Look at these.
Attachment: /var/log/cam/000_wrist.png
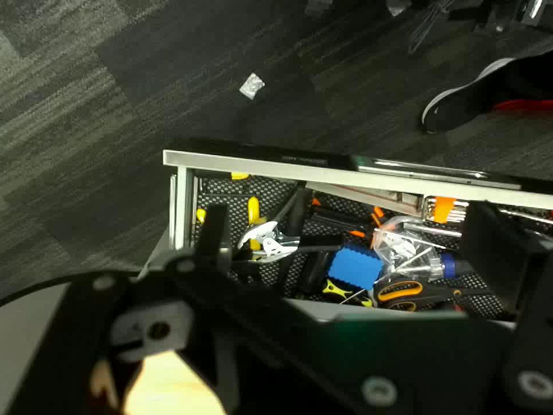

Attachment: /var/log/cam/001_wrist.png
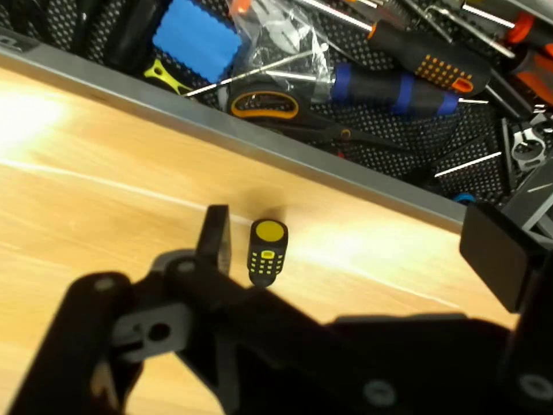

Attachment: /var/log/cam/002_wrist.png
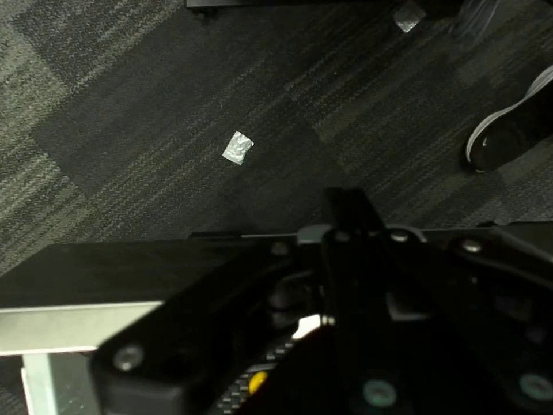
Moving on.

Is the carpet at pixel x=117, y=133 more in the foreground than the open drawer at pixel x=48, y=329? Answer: nope
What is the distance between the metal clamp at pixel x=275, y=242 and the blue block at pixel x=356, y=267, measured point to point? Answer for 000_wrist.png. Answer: roughly 0.11 m
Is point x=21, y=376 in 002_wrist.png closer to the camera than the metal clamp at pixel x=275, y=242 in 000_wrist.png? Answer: nope
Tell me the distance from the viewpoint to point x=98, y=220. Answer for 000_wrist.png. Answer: roughly 1.45 m
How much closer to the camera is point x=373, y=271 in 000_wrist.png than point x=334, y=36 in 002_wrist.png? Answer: 0.35 m
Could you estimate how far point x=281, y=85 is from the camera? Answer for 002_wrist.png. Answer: roughly 0.92 m
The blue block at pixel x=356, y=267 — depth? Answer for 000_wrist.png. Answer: roughly 0.55 m
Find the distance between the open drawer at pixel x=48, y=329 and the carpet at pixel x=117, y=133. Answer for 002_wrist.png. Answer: roughly 0.87 m
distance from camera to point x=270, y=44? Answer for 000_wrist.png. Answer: roughly 1.20 m
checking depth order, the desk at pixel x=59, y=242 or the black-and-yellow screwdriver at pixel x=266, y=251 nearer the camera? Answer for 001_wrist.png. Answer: the black-and-yellow screwdriver
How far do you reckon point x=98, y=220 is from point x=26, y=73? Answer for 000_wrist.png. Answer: roughly 0.50 m
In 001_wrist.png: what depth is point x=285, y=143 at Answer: roughly 0.35 m
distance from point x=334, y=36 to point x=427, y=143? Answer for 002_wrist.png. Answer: roughly 0.32 m
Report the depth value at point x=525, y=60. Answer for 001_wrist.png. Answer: roughly 0.35 m
